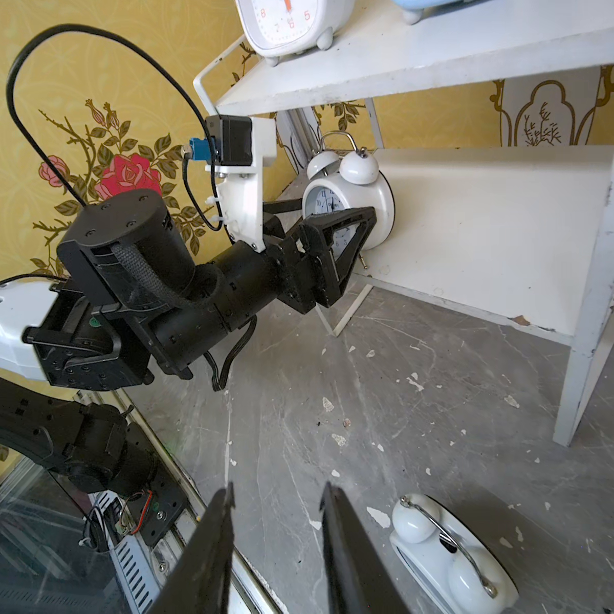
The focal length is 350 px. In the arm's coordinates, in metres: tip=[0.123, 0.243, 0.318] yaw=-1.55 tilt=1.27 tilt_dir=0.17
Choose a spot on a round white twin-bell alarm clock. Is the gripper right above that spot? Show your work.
Round white twin-bell alarm clock: pixel (347, 184)
Going straight down, the gripper lands: below the picture
Offset right in the picture: about 0.040 m
Offset up in the picture: about 0.263 m
Picture right, in the arm's axes = (cos(yaw), sin(yaw)) = (cos(-1.55), sin(-1.55)) = (0.021, -1.000)
Picture up, in the arm's axes = (-sin(yaw), cos(yaw)) = (1.000, 0.021)
Move = offset right * picture right + offset up * picture up = 0.040 * (0.021, -1.000) + 0.263 * (1.000, 0.021) = (0.264, -0.034) m
Target = tip + move = (0.123, 0.243) + (0.264, -0.034) = (0.387, 0.209) m
Distance to move = sqrt(0.264^2 + (-0.034)^2) = 0.266 m
Lined up (within 0.02 m)? 0.266 >= 0.02, so no
